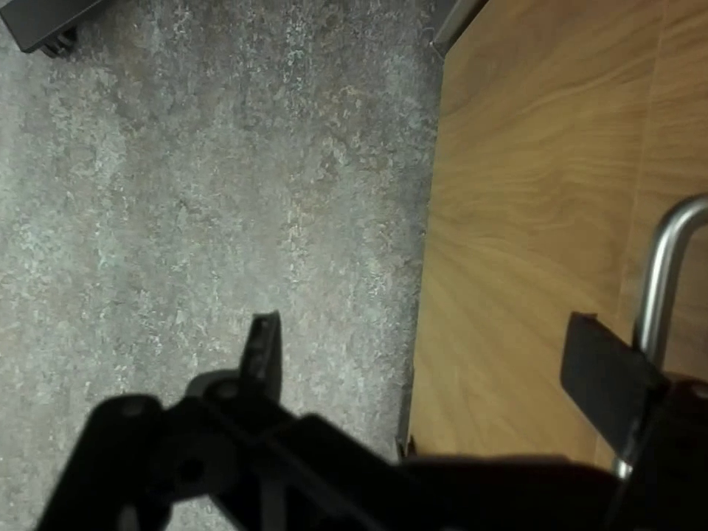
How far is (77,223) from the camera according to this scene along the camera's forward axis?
90.6 cm

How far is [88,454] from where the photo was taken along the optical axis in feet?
0.303

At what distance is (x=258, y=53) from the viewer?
34.02 inches

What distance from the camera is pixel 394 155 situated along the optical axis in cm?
88.7

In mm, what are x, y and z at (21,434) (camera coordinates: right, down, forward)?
(-617, 314, 963)

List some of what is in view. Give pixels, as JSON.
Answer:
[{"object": "rounded silver handle", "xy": [658, 287]}]

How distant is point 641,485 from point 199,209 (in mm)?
882

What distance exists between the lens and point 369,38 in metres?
0.861

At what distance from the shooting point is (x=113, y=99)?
2.872ft

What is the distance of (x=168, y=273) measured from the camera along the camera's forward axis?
3.006ft

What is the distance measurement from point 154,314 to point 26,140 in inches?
14.40

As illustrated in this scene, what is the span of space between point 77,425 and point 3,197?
1.402ft

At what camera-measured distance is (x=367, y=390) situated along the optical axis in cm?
94.1

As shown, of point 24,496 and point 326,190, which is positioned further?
point 24,496

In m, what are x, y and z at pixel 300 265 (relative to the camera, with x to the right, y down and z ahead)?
(-0.092, -0.001, 0.912)

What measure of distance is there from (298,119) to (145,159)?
266mm

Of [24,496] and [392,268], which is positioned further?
[24,496]
